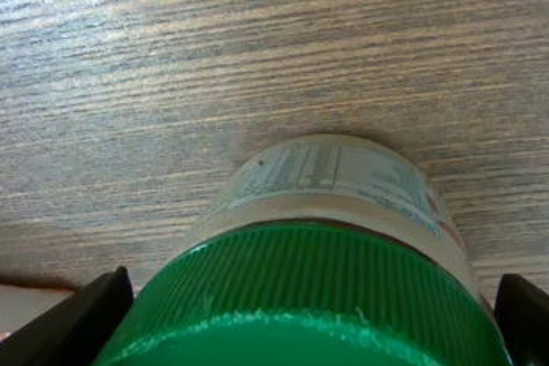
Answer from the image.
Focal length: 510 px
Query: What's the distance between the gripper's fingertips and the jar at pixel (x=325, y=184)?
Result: 0.8in
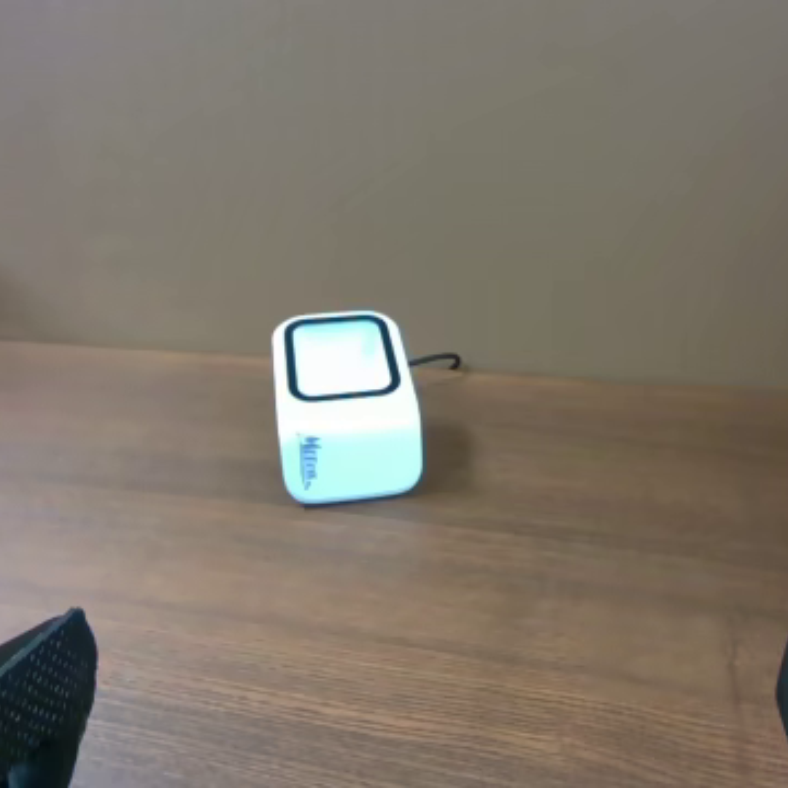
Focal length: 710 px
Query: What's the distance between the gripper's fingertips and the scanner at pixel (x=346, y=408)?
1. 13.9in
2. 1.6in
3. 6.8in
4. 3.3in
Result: 1
